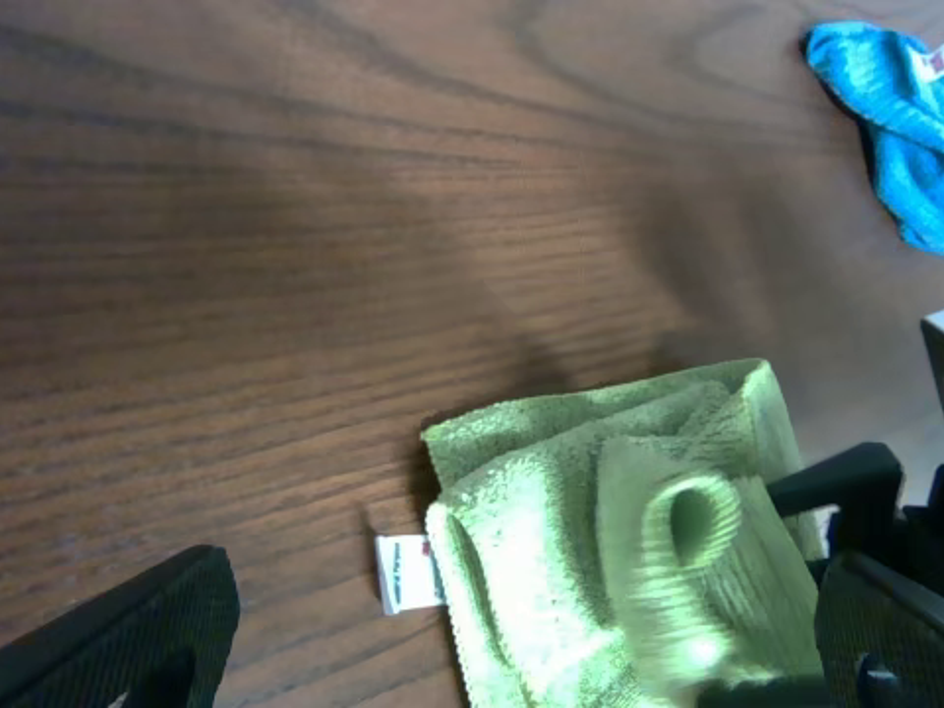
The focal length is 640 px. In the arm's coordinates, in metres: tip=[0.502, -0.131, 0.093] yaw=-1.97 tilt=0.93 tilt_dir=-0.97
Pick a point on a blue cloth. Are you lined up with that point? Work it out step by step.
Blue cloth: at (909, 128)
Going straight down, the gripper lands at: (298, 559)
Error right in the picture ≈ 0.341 m
Error up in the picture ≈ 0.256 m
Picture right, in the arm's axes = (cos(yaw), sin(yaw)) = (cos(-1.97), sin(-1.97)) = (-0.389, -0.921)
Picture up, in the arm's axes = (-sin(yaw), cos(yaw)) = (0.921, -0.389)
Move = error right * picture right + error up * picture up = 0.341 * (-0.389, -0.921) + 0.256 * (0.921, -0.389) = (0.103, -0.414) m
Target = tip + move = (0.502, -0.131) + (0.103, -0.414) = (0.605, -0.545) m
Length of the move = sqrt(0.103^2 + (-0.414)^2) = 0.427 m
Lined up (within 0.02 m)? 0.427 >= 0.02, so no
